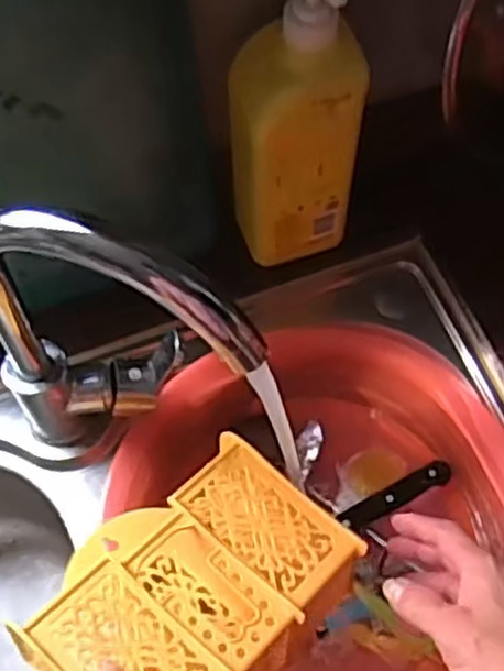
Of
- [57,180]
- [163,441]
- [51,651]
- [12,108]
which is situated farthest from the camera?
[163,441]

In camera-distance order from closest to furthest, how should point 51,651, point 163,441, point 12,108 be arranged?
point 51,651 < point 12,108 < point 163,441

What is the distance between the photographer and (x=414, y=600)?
1.596 feet

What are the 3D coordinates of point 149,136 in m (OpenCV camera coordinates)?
(-0.075, -0.145, 0.593)

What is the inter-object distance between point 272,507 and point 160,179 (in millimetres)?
268

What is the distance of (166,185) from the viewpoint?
0.632 metres

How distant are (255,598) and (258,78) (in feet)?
1.103

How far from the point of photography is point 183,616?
47.7 centimetres

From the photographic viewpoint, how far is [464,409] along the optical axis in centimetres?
67.1

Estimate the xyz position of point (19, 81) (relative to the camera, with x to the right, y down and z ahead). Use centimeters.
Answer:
(-15.0, -16.3, 52.8)

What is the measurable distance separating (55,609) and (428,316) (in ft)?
1.297

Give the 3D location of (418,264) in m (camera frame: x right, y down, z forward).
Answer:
(0.150, -0.064, 0.718)

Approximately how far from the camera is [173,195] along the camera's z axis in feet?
2.104

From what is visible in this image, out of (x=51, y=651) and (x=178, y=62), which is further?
(x=178, y=62)

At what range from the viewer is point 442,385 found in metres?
0.684

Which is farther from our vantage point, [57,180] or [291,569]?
[57,180]

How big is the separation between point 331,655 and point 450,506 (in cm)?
16.1

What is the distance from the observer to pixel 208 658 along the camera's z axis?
0.461m

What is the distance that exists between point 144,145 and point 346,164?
0.496 feet

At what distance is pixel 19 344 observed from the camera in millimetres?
527

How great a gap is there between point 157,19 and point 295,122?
0.112 m

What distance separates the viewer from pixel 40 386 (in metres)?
0.582

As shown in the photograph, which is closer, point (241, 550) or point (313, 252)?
point (241, 550)
